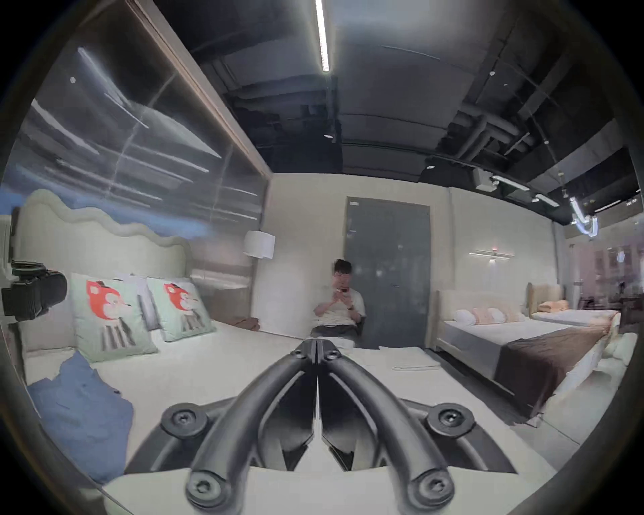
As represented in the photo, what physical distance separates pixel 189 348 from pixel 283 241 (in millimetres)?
2359

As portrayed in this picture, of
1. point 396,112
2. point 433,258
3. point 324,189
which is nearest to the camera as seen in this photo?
point 396,112

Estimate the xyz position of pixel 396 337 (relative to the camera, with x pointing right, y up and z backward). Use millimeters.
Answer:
(1148, -1205, -2619)

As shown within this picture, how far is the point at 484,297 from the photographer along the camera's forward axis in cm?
229.3

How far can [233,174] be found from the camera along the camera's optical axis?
7.037ft

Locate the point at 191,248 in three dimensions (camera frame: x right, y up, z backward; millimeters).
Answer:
(-1207, 93, -1497)

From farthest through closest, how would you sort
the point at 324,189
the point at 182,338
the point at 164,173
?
the point at 324,189 → the point at 164,173 → the point at 182,338

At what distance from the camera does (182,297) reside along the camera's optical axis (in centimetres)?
98.4

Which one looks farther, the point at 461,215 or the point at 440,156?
the point at 461,215

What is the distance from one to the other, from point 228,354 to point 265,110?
3622mm

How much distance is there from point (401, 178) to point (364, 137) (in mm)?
1111

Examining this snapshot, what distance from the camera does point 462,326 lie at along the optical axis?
6.337 ft

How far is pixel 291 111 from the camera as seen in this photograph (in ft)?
8.792

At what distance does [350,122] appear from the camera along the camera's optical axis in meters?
1.884

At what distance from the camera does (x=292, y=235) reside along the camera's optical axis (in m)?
2.997

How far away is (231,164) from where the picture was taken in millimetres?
2069

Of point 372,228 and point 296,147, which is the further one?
point 296,147

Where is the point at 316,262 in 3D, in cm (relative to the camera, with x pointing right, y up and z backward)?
(-8.7, -6.2, -289.5)

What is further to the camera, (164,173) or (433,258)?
(433,258)

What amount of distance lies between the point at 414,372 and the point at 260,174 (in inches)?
127.80

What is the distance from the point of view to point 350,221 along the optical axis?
9.628ft

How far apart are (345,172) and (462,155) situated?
2.243m

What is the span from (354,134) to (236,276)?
243.3cm
